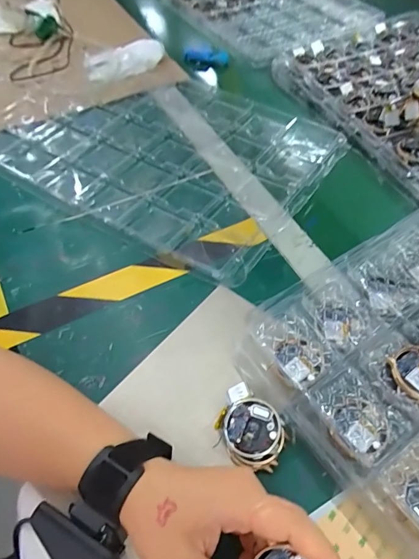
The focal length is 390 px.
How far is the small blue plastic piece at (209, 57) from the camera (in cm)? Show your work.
Opposite edges: (183, 58), (229, 58)
True size ≈ 8.2 cm
Size in pixels = 229 - 183 = 46 px
Distance = focal length × true size / size in pixels = 390 × 8.2 / 46 = 69.5 cm
